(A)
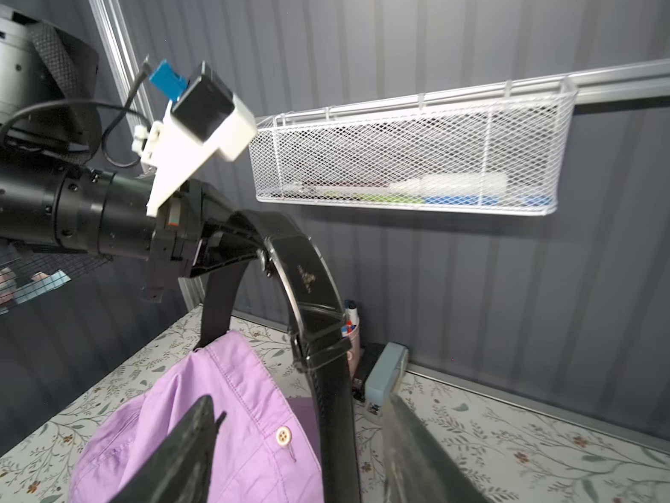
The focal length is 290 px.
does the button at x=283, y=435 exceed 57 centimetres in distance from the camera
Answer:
No.
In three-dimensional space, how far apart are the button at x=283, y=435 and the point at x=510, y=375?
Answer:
47.7 centimetres.
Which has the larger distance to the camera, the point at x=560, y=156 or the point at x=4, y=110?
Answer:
The point at x=560, y=156.
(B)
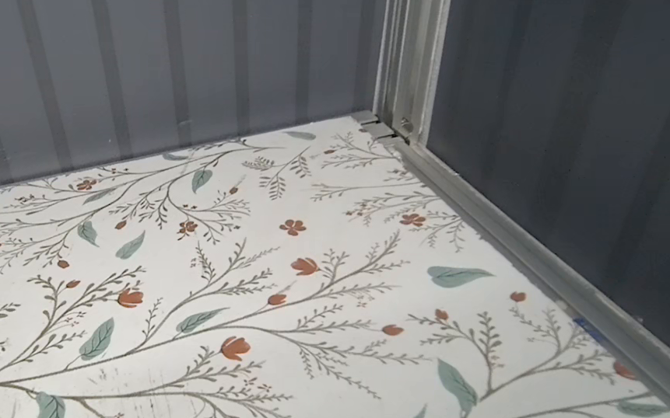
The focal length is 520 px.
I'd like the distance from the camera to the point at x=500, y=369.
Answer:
26.8 centimetres.
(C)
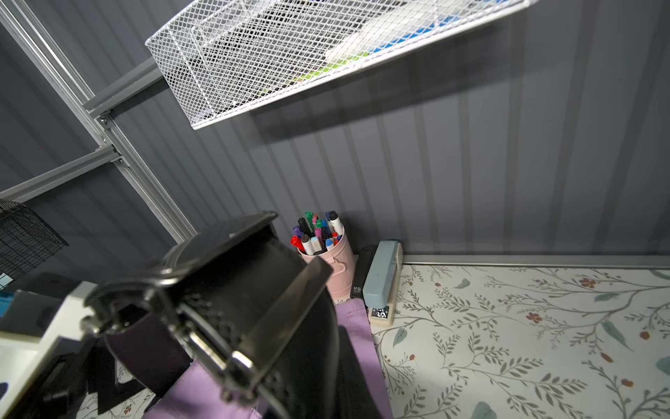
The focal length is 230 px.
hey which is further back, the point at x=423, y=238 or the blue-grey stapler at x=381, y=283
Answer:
The point at x=423, y=238.
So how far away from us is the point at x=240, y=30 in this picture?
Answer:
26.0 centimetres.
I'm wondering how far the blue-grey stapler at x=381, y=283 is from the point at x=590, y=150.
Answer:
32.0 centimetres.
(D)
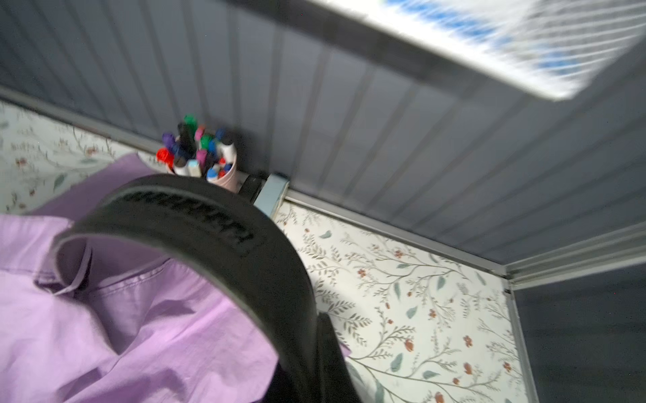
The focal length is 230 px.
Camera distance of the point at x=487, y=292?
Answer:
46.3 centimetres.
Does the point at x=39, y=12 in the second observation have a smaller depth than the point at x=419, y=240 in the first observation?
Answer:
Yes.
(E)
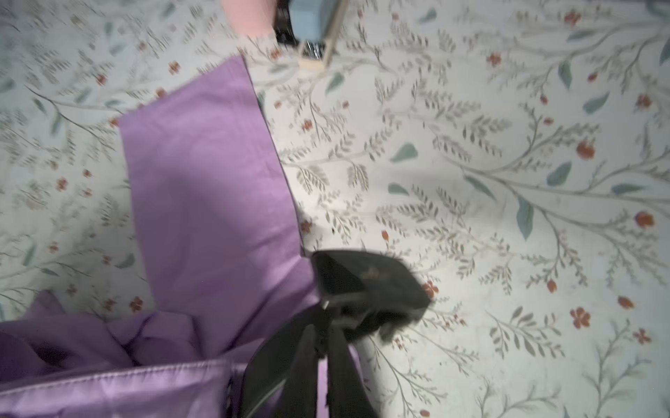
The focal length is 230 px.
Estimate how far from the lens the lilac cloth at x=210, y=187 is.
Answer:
28.2 centimetres.
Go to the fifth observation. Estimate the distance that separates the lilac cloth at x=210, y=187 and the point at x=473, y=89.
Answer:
32.0 centimetres.
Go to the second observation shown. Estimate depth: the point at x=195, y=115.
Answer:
47.6 centimetres.
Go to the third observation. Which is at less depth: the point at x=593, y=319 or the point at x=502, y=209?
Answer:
The point at x=593, y=319.
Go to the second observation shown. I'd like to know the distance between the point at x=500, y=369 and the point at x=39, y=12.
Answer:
38.7 centimetres.
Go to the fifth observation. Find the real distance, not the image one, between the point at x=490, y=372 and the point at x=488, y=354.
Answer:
1.3 centimetres.
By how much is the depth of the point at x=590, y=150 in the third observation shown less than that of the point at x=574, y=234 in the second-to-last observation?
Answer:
9.6 centimetres.
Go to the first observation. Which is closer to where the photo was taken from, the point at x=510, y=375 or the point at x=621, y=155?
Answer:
The point at x=621, y=155.
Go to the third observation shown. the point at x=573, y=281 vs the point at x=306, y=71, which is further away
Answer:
The point at x=573, y=281.
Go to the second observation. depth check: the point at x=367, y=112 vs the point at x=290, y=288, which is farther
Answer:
The point at x=367, y=112.
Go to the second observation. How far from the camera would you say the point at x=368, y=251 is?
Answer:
33.7 centimetres.
